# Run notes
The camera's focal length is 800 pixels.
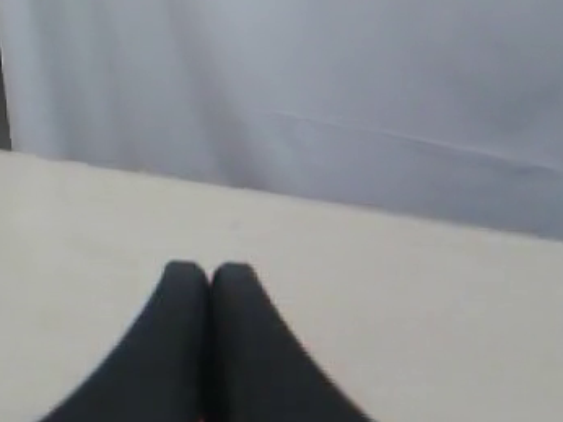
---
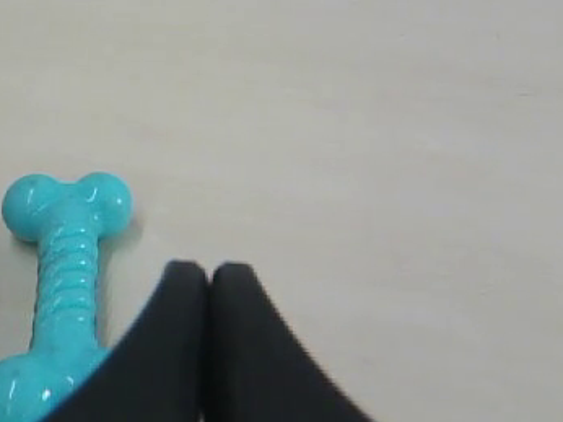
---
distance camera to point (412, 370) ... 34.9 cm
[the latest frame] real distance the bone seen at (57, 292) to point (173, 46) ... 24.8 cm
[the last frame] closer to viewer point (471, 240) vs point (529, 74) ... point (471, 240)
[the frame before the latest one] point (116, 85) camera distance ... 128.8 cm
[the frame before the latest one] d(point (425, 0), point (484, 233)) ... 41.2 cm
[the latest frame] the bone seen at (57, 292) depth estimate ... 31.9 cm
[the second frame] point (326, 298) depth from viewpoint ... 37.1 cm
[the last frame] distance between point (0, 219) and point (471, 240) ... 23.1 cm
